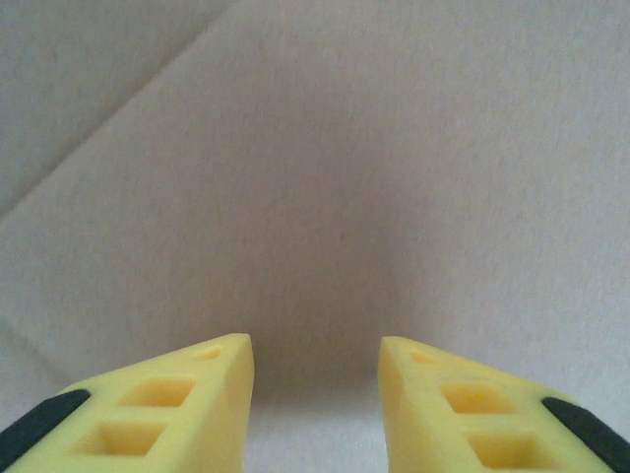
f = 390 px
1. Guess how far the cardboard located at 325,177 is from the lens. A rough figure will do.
9 centimetres.
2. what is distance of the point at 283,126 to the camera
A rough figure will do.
9 centimetres.
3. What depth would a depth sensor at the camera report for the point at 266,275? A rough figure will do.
9 centimetres.
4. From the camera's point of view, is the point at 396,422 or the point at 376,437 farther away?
The point at 376,437.
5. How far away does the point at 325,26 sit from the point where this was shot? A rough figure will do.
9 centimetres.
